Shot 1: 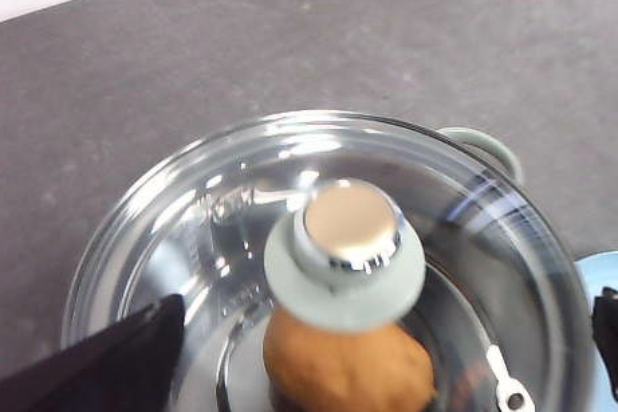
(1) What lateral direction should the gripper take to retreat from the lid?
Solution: left
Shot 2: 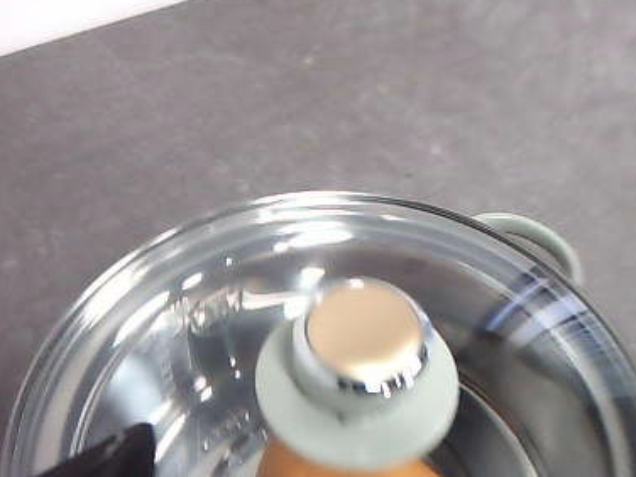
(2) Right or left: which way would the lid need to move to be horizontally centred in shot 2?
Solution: left
